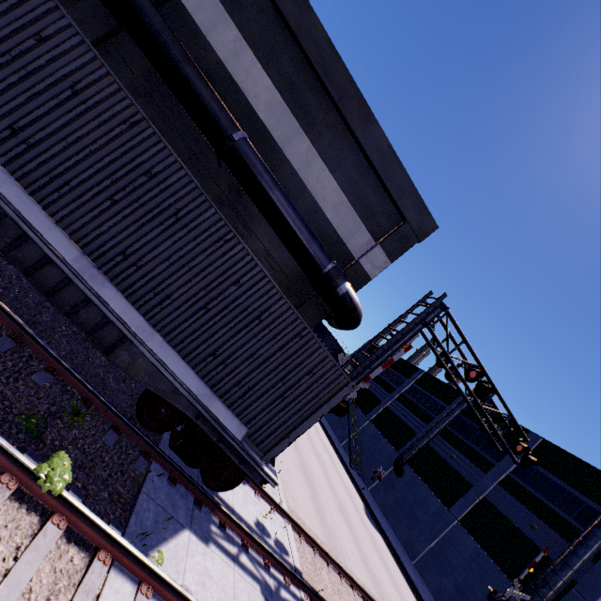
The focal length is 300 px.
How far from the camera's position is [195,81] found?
830 cm

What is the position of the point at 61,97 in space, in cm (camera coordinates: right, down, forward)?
(-398, -338, 500)

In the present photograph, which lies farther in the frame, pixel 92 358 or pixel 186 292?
pixel 92 358

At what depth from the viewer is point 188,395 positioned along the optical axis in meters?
5.89

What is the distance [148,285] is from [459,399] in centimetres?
3664

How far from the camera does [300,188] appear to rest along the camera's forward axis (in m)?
10.8

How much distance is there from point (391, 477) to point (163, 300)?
1331 inches

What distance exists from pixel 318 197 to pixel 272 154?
216 centimetres

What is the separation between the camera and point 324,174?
35.8 ft

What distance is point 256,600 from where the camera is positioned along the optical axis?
580cm

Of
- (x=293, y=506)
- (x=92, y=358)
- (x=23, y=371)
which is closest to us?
(x=23, y=371)

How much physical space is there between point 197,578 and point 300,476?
10.9m

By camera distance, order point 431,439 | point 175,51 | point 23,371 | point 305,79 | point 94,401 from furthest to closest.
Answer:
1. point 431,439
2. point 305,79
3. point 175,51
4. point 94,401
5. point 23,371

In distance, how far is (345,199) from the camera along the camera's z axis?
11.2 metres

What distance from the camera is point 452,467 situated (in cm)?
2834

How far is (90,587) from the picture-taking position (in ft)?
11.6

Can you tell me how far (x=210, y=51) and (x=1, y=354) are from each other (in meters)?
10.2

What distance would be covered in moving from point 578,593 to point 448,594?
25.6 feet

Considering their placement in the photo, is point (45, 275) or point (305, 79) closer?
point (45, 275)

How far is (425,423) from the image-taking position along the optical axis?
3409cm

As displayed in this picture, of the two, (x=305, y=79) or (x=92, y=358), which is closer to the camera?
(x=92, y=358)

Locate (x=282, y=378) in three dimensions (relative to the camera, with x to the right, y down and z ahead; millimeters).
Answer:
(-397, 1698, 6508)

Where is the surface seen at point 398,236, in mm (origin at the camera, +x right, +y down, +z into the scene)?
(3801, -2492, 11641)
